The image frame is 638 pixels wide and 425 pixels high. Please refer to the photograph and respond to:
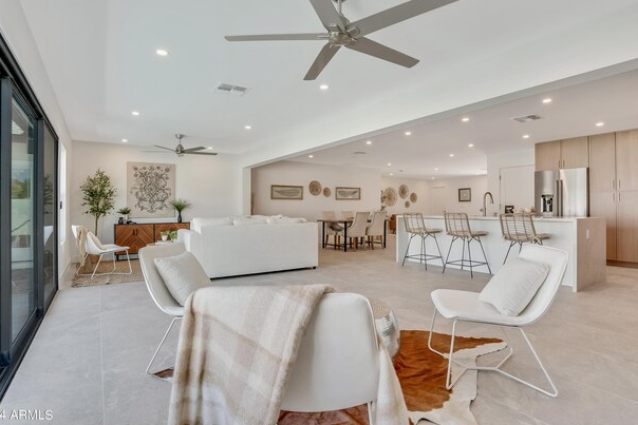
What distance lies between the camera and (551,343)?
106 inches

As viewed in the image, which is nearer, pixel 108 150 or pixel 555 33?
pixel 555 33

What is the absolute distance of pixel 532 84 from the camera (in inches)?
119

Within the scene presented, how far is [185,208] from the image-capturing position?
8403 millimetres

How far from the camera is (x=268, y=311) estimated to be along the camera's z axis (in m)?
1.15

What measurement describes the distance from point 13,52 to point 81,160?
601cm

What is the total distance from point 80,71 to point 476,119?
5.33 m

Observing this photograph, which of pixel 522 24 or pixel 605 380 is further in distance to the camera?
pixel 522 24

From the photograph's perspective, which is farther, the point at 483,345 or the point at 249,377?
the point at 483,345

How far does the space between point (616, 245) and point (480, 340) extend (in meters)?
5.57

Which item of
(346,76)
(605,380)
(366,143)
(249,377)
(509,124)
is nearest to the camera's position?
(249,377)

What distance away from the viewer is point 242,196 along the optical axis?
9.00 meters

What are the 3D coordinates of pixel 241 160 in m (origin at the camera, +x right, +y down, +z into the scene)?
(-2.06, -1.37, 8.97)

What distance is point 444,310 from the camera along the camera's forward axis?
2.14 metres

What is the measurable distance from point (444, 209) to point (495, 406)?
13.7 metres

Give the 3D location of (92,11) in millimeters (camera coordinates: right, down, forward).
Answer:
(-1708, -1520, 2529)

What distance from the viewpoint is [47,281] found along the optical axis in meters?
3.98

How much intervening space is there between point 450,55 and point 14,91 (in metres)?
3.65

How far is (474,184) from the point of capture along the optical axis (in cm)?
1376

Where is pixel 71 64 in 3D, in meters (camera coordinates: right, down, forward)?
(-2.56, -1.53, 3.47)

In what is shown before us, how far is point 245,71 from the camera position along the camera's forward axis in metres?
3.66

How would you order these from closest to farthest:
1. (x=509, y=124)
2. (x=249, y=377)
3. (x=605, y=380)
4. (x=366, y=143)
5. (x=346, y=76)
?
(x=249, y=377), (x=605, y=380), (x=346, y=76), (x=509, y=124), (x=366, y=143)

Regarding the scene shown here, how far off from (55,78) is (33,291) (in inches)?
94.2
